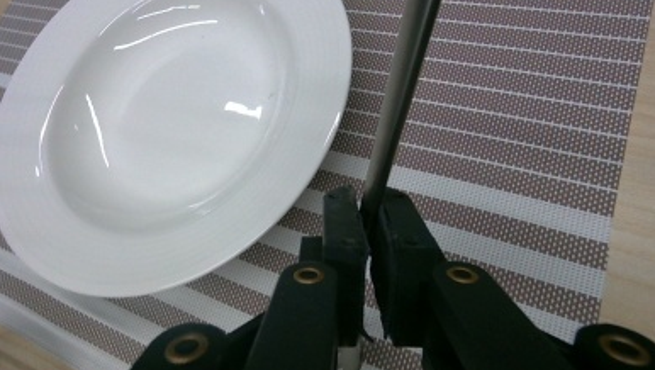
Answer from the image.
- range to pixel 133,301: 19.3 cm.
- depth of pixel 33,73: 22.3 cm.
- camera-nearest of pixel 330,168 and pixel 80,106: Pixel 330,168.
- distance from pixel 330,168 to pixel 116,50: 16.1 cm.
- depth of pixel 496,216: 16.2 cm.
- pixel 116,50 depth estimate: 23.3 cm.
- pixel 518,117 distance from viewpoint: 17.4 cm.
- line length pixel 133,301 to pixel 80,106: 12.4 cm.
